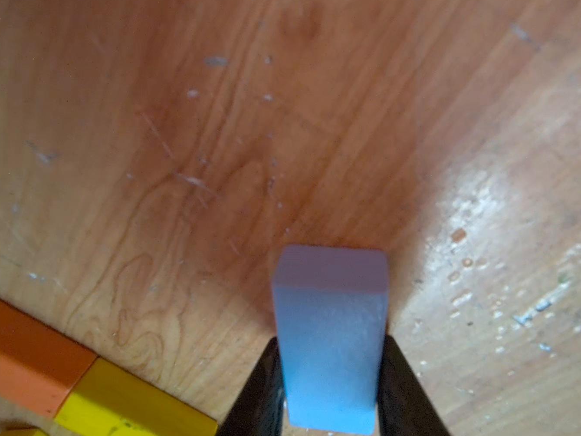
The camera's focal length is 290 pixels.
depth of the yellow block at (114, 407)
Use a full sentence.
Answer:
The camera sees the yellow block at (114, 407) at a depth of 11.8 cm.
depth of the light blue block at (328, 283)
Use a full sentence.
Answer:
The camera sees the light blue block at (328, 283) at a depth of 7.1 cm.
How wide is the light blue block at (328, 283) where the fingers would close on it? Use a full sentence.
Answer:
The breadth of the light blue block at (328, 283) is about 2.8 cm.
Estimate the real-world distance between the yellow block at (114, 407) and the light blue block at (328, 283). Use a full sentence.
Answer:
The real-world distance between the yellow block at (114, 407) and the light blue block at (328, 283) is approximately 11.7 cm.
